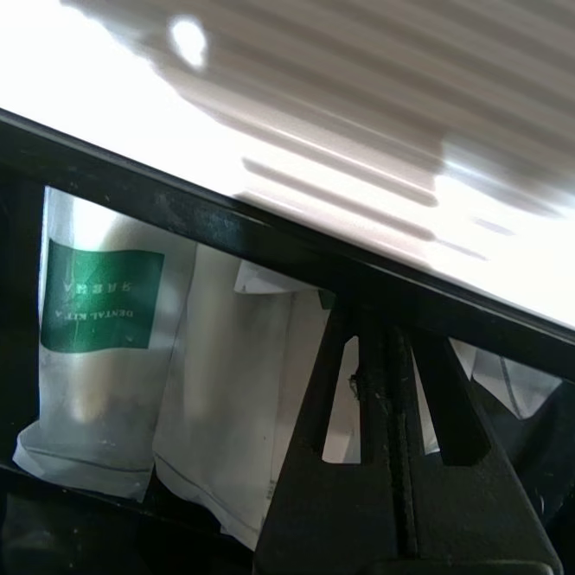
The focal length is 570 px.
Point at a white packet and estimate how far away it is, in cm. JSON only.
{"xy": [114, 262], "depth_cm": 13.3}
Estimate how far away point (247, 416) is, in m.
0.146
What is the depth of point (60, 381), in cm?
14.4
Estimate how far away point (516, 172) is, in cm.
8.5
